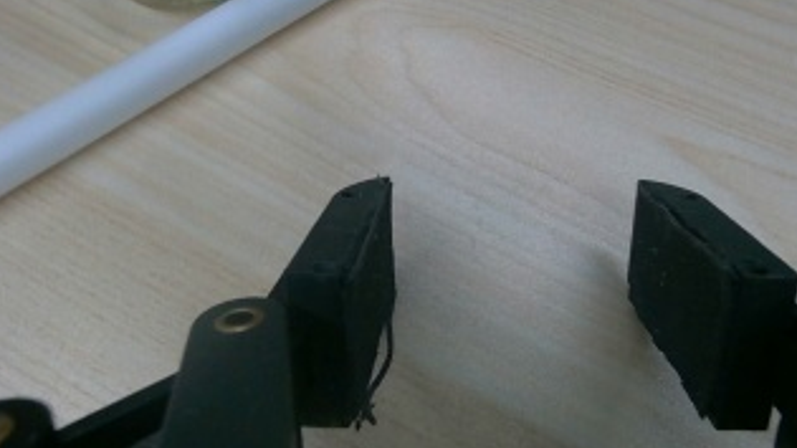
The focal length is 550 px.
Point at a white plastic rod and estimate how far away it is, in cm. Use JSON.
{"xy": [6, 158], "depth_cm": 11.2}
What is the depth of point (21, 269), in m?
0.108
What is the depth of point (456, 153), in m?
0.122
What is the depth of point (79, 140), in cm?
11.8
